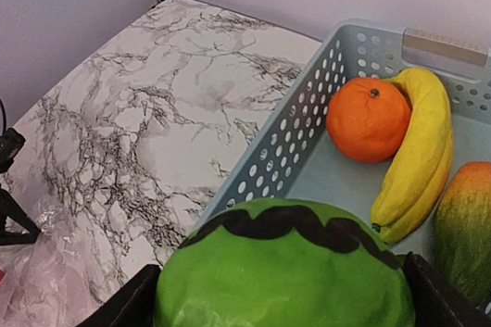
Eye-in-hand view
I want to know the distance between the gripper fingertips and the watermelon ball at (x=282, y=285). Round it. About 4 cm.
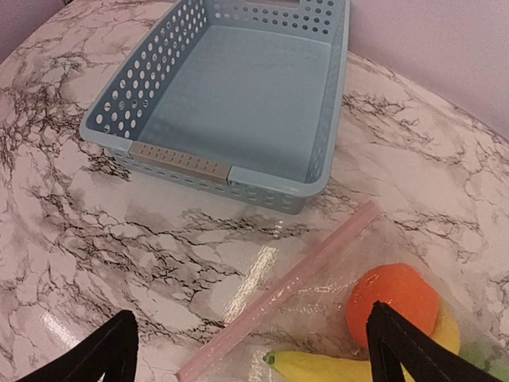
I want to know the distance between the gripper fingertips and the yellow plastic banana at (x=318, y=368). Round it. About 10 cm.
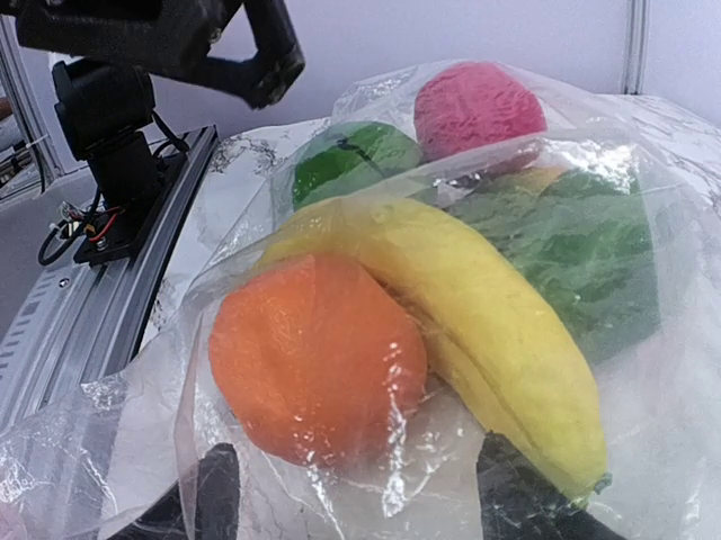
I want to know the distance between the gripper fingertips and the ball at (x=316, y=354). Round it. About 3 cm.
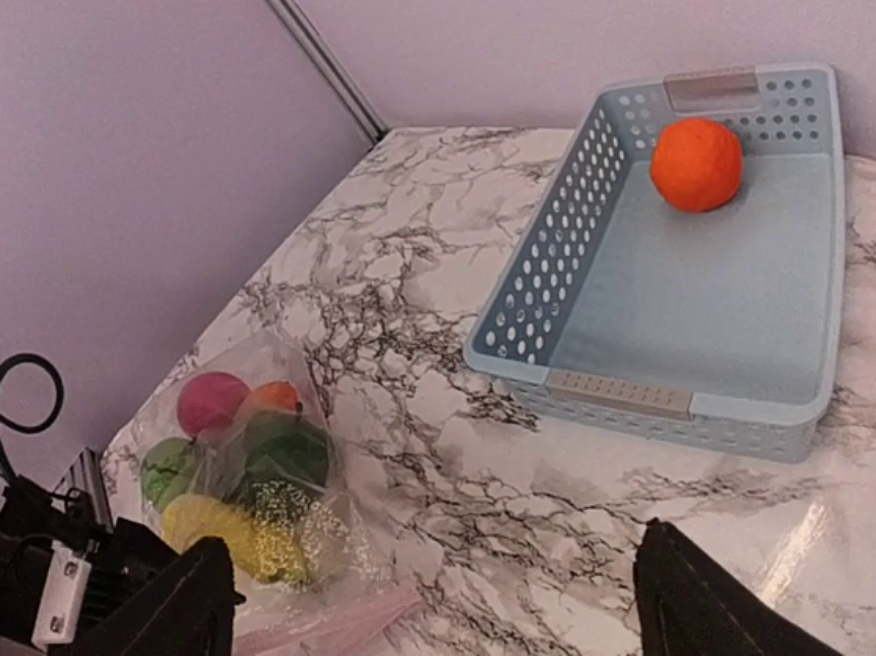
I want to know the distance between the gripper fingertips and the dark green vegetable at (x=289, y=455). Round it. About 35 cm.
